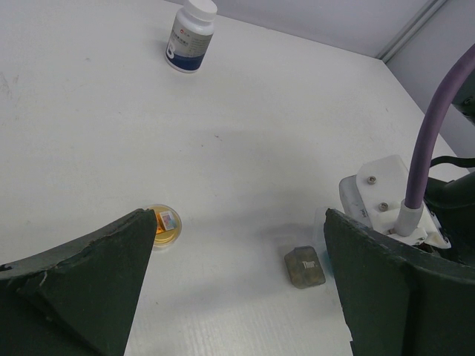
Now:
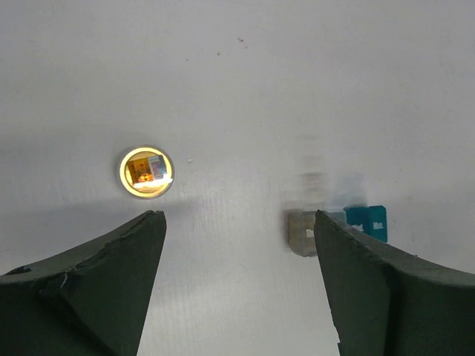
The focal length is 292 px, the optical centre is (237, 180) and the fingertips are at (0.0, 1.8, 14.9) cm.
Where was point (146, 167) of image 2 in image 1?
[159, 220]
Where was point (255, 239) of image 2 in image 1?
[260, 279]
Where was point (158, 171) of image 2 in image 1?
[168, 222]
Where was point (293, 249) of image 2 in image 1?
[296, 285]
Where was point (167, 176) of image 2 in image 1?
[176, 227]
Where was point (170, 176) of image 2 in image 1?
[178, 226]
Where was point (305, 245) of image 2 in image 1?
[306, 278]
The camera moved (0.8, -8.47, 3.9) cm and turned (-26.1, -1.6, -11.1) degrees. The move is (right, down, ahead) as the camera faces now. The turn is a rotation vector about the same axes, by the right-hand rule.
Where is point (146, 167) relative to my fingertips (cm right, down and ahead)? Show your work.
Match in image 1: (159, 220)
Lens distortion: small
Without the rotation = (159, 220) rotated by (26.1, 1.6, 11.1) degrees = (171, 68)
Shift in y = 68 − 167 = -99 px
Pixels from centre = 68 − 180 = -112 px
Depth = (focal length × move down − pixels from centre × move ahead) ÷ shift = (292 × (-8.47) − (-112) × 3.9) ÷ (-99) = (-2473.24 − (-436.8)) ÷ (-99) = -2036.44 ÷ (-99) = 20.6 cm
Right of the camera = (x − centre x) × depth ÷ focal length = (146 − 237) × 20.6 ÷ 292 = -6.4 cm
Down from the camera = (y − centre y) × depth ÷ focal length = (167 − 180) × 20.6 ÷ 292 = -0.9 cm
Offset = (right, down, depth) − fingertips = (-6.4, -0.9, 20.6) − (0.0, 1.8, 14.9) = (-6.4, -2.7, 5.7) cm
Between the fingers? no
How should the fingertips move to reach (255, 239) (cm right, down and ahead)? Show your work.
Match in image 1: (260, 279)
Lens distortion: small
Without the rotation = (260, 279) rotated by (26.1, 1.6, 11.1) degrees = (261, 146)
Shift in y = 146 − 239 = -93 px
Pixels from centre = 146 − 180 = -34 px
Depth = (focal length × move down − pixels from centre × move ahead) ÷ shift = (292 × (-8.47) − (-34) × 3.9) ÷ (-93) = (-2473.24 − (-132.6)) ÷ (-93) = -2340.64 ÷ (-93) = 25.2 cm
Right of the camera = (x − centre x) × depth ÷ focal length = (255 − 237) × 25.2 ÷ 292 = 1.6 cm
Down from the camera = (y − centre y) × depth ÷ focal length = (239 − 180) × 25.2 ÷ 292 = 5.1 cm
Offset = (right, down, depth) − fingertips = (1.6, 5.1, 25.2) − (0.0, 1.8, 14.9) = (1.6, 3.3, 10.3) cm
Between the fingers? no
